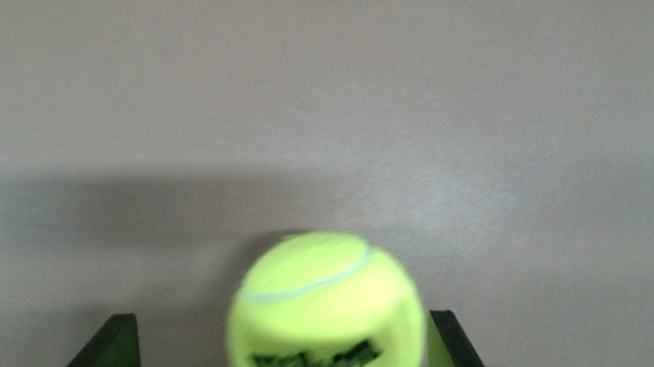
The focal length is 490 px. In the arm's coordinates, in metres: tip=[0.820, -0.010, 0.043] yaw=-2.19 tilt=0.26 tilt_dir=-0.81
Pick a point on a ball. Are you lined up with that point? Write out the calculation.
Ball: pixel (327, 328)
Spot straight below the gripper: (284, 325)
Offset right in the image: about 0.013 m
Offset up in the image: about 0.002 m
Image right, in the arm's axes = (cos(yaw), sin(yaw)) = (cos(-2.19), sin(-2.19)) = (-0.580, -0.814)
Image up, in the arm's axes = (-sin(yaw), cos(yaw)) = (0.814, -0.580)
Move = offset right * image right + offset up * image up = 0.013 * (-0.580, -0.814) + 0.002 * (0.814, -0.580) = (-0.006, -0.012) m
Goal = tip + move = (0.820, -0.010) + (-0.006, -0.012) = (0.814, -0.022) m
Distance to move = sqrt((-0.006)^2 + (-0.012)^2) = 0.013 m
Lined up (within 0.02 m)? 0.013 < 0.02, so yes
